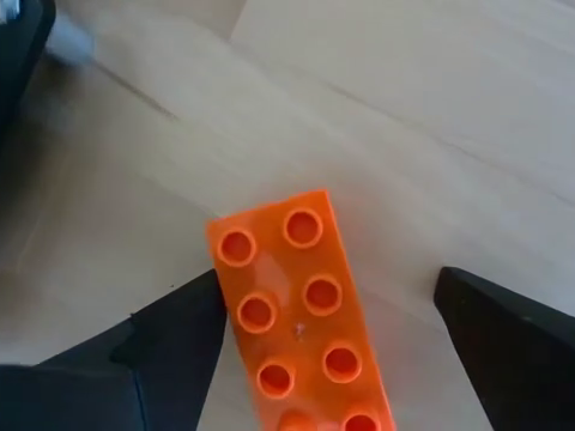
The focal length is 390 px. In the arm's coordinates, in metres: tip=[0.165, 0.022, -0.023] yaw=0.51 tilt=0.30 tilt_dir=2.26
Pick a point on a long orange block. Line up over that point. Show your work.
Long orange block: pixel (301, 317)
Going straight down, the gripper lands at: (328, 286)
Gap right in the picture ~ -0.007 m
Gap up in the picture ~ -0.002 m
Picture right, in the arm's axes = (cos(yaw), sin(yaw)) = (cos(0.51), sin(0.51)) = (0.873, 0.488)
Picture up, in the arm's axes = (-sin(yaw), cos(yaw)) = (-0.488, 0.873)
Move = gap right * picture right + gap up * picture up = -0.007 * (0.873, 0.488) + (-0.002) * (-0.488, 0.873) = (-0.005, -0.005) m
Goal = tip + move = (0.165, 0.022) + (-0.005, -0.005) = (0.160, 0.017) m
Length of the move = sqrt((-0.005)**2 + (-0.005)**2) = 0.007 m
Lined up before the move (within 0.02 m)? 0.007 < 0.02, so yes
